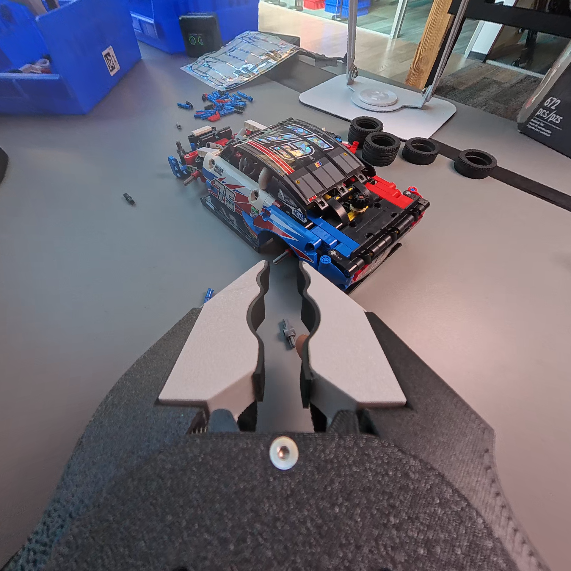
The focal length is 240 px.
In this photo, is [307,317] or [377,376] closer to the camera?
[377,376]

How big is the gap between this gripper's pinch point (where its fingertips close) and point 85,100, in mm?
448

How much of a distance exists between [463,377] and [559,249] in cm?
18.4

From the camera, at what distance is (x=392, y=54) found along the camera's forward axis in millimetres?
2642

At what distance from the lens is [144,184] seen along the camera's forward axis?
0.28m

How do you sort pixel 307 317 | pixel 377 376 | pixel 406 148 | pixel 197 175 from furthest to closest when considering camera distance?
pixel 406 148, pixel 197 175, pixel 307 317, pixel 377 376

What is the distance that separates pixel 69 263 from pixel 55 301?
0.04 meters

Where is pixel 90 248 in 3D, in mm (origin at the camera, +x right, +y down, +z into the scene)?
(-183, -35, 225)

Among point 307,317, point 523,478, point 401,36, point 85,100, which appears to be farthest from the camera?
point 401,36

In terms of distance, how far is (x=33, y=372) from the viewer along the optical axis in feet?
0.54

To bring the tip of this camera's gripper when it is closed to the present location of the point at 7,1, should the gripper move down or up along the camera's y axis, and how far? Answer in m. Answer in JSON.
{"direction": "up", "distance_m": 0.482}

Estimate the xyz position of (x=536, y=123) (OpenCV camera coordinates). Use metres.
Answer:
(0.353, -0.227, 0.336)

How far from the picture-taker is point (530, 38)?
2398 mm

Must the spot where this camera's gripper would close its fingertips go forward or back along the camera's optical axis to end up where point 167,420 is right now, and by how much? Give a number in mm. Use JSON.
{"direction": "back", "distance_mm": 94}

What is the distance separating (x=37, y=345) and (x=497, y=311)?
354 mm

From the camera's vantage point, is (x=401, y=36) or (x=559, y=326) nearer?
(x=559, y=326)

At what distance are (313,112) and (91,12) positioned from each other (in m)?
0.36

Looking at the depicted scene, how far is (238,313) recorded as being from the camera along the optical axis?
0.09 meters

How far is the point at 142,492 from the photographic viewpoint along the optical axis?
4.4 centimetres

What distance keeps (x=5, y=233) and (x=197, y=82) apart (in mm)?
399

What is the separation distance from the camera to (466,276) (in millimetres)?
213

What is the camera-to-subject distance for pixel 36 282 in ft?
0.67

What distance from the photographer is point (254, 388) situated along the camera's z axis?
72 mm

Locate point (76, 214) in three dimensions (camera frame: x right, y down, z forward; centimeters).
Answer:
(-21.7, -7.4, 25.0)

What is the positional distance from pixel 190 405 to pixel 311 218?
0.499 feet

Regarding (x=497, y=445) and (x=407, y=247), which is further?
(x=407, y=247)

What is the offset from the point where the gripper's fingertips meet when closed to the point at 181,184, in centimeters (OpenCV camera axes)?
(-12.1, -10.4, 12.7)
